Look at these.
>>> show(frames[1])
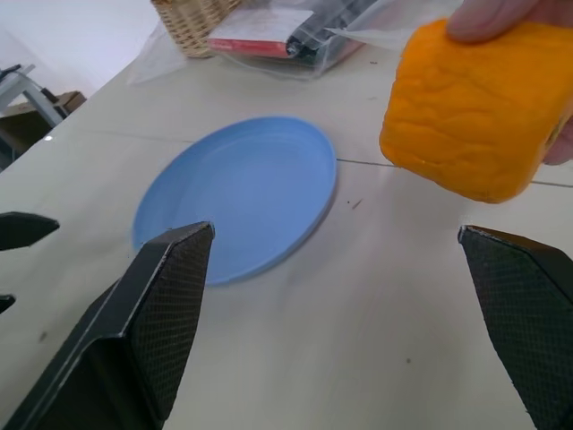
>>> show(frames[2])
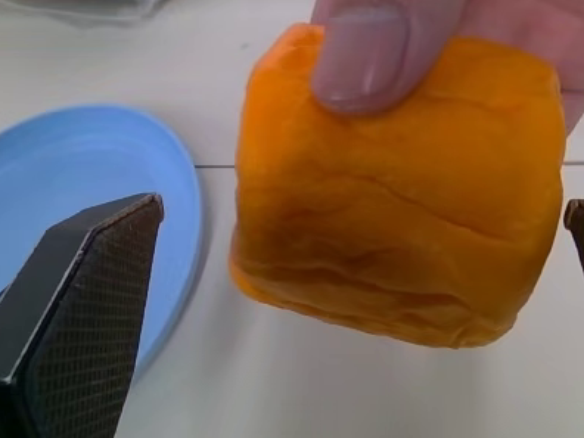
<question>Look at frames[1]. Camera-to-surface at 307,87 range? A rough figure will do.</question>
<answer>0.41 meters</answer>
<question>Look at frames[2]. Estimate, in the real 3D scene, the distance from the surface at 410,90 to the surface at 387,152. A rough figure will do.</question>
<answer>0.01 meters</answer>
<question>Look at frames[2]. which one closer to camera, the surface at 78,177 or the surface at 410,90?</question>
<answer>The surface at 410,90</answer>
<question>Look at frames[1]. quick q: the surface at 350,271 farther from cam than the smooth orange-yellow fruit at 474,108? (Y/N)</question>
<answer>Y</answer>
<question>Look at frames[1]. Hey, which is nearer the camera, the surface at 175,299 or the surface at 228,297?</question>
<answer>The surface at 175,299</answer>
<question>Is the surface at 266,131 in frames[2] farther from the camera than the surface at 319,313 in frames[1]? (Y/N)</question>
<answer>N</answer>
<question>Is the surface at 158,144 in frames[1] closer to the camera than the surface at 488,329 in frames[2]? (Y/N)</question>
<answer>N</answer>
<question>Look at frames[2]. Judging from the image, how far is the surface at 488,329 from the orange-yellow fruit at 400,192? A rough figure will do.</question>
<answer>0.03 meters</answer>
